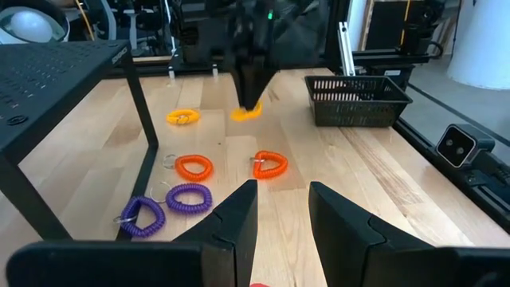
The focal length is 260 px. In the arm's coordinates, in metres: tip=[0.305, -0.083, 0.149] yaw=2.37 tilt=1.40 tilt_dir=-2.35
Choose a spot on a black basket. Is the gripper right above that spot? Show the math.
Black basket: at (344, 94)
Where the gripper would land: below the picture
Gap right in the picture ≈ 0.158 m
Gap up in the picture ≈ 0.394 m
Picture right, in the arm's axes = (cos(yaw), sin(yaw)) = (cos(2.37), sin(2.37)) = (-0.717, 0.697)
Picture up, in the arm's axes = (-sin(yaw), cos(yaw)) = (-0.697, -0.717)
Move = gap right × picture right + gap up × picture up = 0.158 × (-0.717, 0.697) + 0.394 × (-0.697, -0.717) = (-0.388, -0.172) m
Target = tip + move = (0.305, -0.083) + (-0.388, -0.172) = (-0.083, -0.255) m
Distance to move = √((-0.388)² + (-0.172)²) = 0.424 m
Lined up (within 0.02 m)? 0.424 ≥ 0.02, so no
